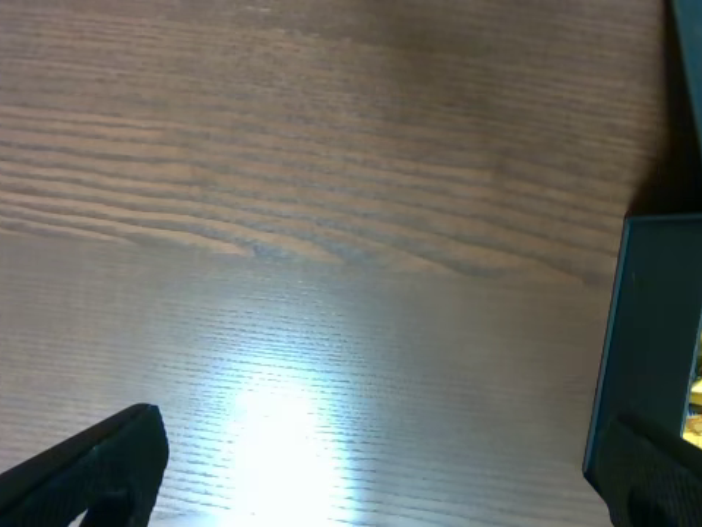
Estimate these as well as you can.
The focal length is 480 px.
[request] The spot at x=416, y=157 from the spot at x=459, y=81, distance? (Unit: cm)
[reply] about 5.6 centimeters
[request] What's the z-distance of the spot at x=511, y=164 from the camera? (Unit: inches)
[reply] about 12.0 inches
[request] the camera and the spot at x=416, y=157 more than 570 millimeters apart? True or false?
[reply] false
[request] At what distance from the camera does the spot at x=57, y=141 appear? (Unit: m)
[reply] about 0.313 meters
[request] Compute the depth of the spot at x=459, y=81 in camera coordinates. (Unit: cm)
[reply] about 30.1 centimeters
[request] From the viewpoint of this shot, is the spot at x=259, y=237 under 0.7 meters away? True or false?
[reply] true
